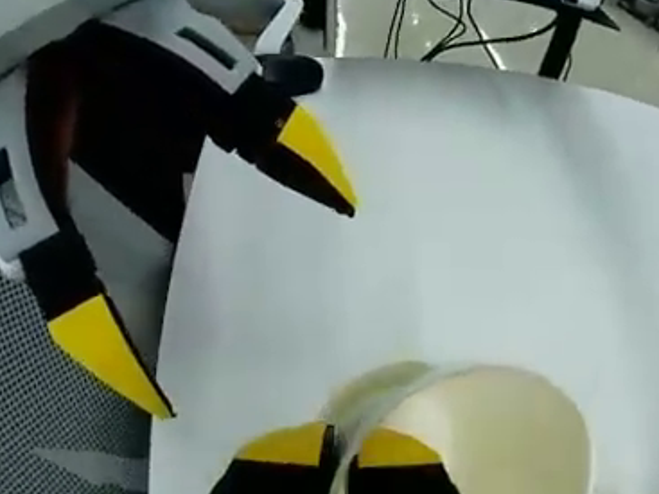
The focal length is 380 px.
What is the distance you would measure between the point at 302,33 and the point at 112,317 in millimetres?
1983

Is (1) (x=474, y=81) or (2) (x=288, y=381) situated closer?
(2) (x=288, y=381)

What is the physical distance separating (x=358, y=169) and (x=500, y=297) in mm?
157

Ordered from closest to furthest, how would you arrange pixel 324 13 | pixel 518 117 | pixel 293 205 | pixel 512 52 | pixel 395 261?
pixel 395 261 < pixel 293 205 < pixel 518 117 < pixel 324 13 < pixel 512 52

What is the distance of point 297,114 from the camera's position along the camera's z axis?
140mm

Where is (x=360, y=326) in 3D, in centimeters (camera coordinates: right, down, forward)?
(2.0, 5.2, 24.5)

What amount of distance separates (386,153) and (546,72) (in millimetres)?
361

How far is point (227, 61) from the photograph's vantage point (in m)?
0.13

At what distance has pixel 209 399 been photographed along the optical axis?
0.22 meters

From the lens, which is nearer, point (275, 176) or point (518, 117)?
point (275, 176)

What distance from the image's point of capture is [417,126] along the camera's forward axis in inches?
13.77

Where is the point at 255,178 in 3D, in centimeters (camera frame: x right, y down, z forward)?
(-6.3, -5.8, 31.2)

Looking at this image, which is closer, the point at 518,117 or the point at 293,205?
the point at 293,205

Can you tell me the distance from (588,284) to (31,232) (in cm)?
35.1

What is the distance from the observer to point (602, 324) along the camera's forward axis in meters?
0.24

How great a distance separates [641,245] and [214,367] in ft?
1.30

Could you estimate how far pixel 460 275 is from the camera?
10.42 inches

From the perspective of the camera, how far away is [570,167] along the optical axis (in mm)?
330

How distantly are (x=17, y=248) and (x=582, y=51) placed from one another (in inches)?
120.39

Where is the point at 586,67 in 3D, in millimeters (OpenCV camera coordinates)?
(1702, -1187, 1867)

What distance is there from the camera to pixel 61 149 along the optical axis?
11.2cm

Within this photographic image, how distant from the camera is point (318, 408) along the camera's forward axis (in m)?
0.22

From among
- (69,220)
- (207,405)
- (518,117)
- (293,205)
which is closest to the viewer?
(69,220)
